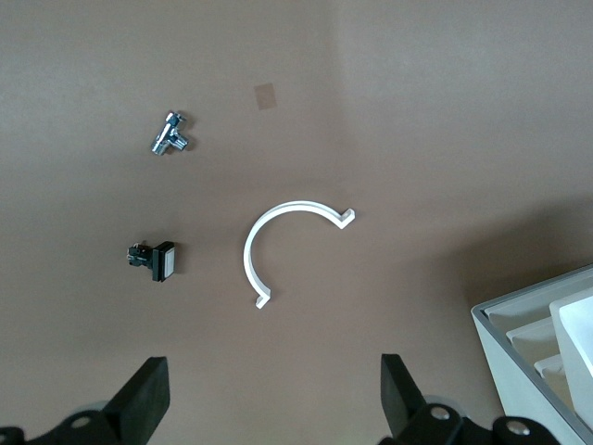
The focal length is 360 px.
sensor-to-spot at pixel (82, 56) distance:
438mm.
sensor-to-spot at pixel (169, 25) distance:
429mm.
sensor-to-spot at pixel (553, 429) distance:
407mm.
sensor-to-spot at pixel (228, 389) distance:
607mm.
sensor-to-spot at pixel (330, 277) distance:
543mm.
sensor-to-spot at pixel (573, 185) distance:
503mm.
